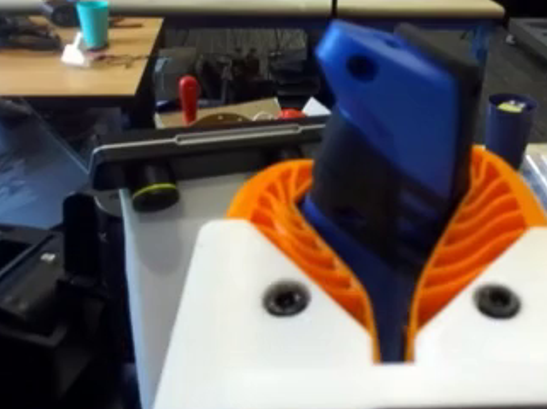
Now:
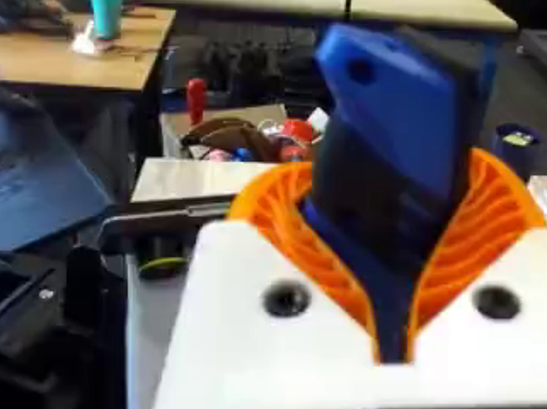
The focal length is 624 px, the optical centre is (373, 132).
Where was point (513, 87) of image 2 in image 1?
[505, 73]
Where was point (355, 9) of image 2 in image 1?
[341, 6]
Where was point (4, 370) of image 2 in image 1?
[10, 328]
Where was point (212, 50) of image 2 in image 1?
[202, 60]
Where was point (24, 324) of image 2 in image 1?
[28, 285]
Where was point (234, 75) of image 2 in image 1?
[226, 83]
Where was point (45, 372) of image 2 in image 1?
[52, 327]
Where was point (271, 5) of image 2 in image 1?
[258, 8]
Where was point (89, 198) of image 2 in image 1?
hidden
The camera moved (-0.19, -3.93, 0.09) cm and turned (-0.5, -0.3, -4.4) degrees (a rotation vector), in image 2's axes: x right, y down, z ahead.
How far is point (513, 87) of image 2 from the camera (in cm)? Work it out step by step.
Match in image 1: (505, 73)
Lens distortion: small
Corrected for the turn = (505, 73) rotated by (0.5, 0.3, 4.4) degrees = (513, 78)
Disparity in y = 78 − 87 = -9 px, too small to triangulate
Depth by eye ≈ 370.7 cm
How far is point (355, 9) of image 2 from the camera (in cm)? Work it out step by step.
Match in image 1: (341, 6)
Lens distortion: small
Corrected for the turn = (341, 6) rotated by (0.5, 0.3, 4.4) degrees = (354, -2)
Disparity in y = -2 − 9 = -11 px
Pixels from centre = -2 − 132 = -134 px
Depth = (focal length × move down − pixels from centre × move ahead) / disparity = (624 × (-3.93) − (-134) × 0.09) / (-11) = (-2452.32 − (-12.06)) / (-11) = -2440.26 / (-11) = 221.8 cm
